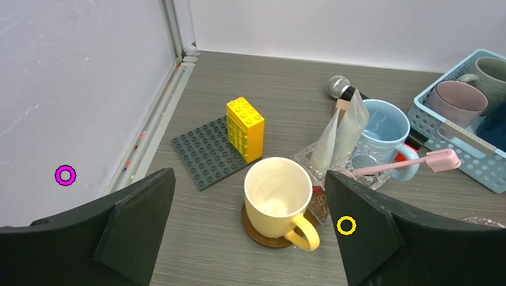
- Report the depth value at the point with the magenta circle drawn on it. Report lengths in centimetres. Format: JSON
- {"estimate_cm": 39.3}
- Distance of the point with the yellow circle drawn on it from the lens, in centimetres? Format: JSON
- {"estimate_cm": 11.6}
